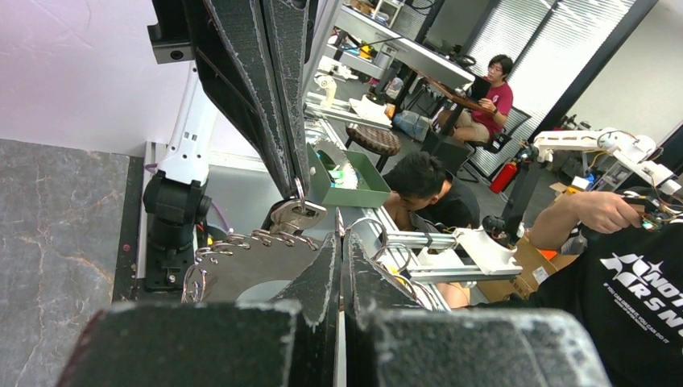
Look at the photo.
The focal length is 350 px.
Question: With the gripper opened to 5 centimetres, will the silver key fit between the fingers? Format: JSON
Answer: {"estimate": true}

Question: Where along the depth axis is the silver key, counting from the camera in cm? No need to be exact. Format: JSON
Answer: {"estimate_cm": 16}

